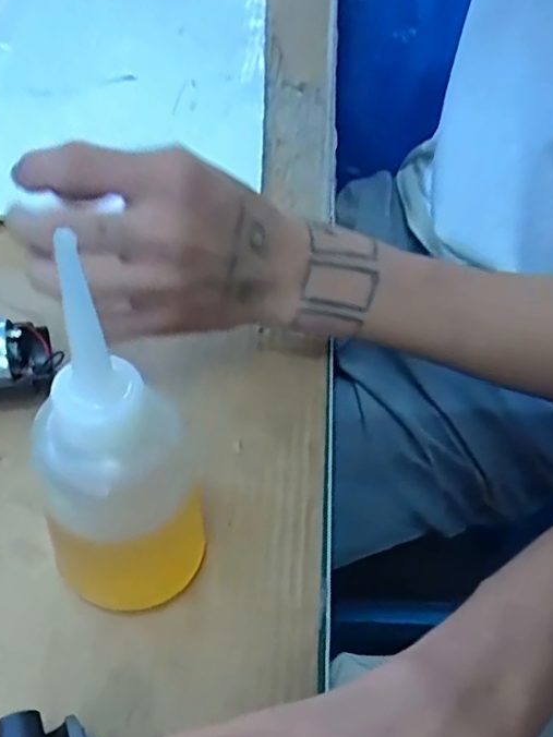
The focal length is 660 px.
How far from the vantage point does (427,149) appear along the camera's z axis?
2.126 ft

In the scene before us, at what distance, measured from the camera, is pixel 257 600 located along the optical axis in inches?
11.15

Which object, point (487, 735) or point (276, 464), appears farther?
point (276, 464)

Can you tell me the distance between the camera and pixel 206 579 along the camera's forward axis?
0.284m

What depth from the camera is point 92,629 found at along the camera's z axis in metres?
0.263

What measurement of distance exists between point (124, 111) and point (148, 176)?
0.301 meters

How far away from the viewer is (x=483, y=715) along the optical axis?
0.622ft

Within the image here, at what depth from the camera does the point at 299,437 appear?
34.2cm

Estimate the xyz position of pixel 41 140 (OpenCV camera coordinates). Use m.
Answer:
(-0.176, -0.166, 0.514)

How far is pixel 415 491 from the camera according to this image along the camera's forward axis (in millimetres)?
536

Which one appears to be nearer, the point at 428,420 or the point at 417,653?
the point at 417,653

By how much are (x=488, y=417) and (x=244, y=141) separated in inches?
10.90

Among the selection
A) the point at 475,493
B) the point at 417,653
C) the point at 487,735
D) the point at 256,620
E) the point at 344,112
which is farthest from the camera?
the point at 344,112

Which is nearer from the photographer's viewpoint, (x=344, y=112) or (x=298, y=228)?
(x=298, y=228)

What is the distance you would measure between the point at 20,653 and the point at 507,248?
16.24 inches

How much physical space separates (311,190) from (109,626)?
310 mm

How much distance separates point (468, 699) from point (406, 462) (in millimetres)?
342

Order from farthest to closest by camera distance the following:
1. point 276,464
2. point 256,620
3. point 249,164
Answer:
point 249,164, point 276,464, point 256,620

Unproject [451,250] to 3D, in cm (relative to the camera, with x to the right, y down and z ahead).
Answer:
(12.5, -8.1, 51.7)

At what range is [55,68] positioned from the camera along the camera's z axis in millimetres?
533

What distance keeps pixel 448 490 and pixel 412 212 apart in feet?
0.782

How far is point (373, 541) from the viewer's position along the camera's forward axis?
1.838 feet

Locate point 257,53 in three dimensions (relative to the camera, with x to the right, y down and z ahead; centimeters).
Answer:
(-1.8, -24.1, 57.1)
